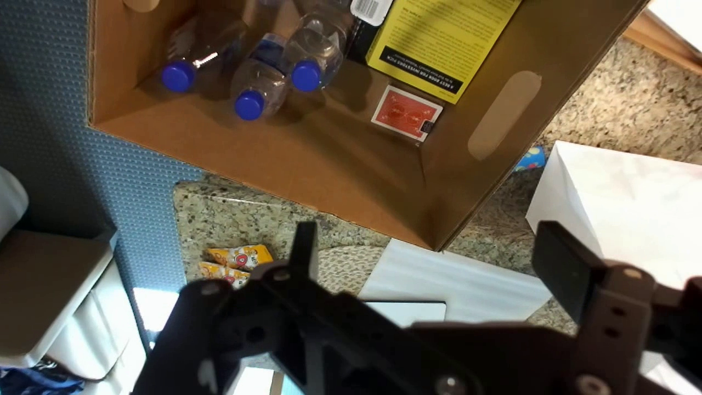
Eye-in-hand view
Pick the farther one: the yellow book or the red card pack.
1) the yellow book
2) the red card pack
=> 2) the red card pack
The counter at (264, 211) or the bottles, farther from camera?
1) the bottles
2) the counter
=> 2) the counter
The red card pack less wide than 4 in?
1) Yes
2) No
=> 1) Yes
Distance between the red card pack at (407, 112) and the bottles at (260, 85) please
1) 20 in
2) 9 in
=> 2) 9 in
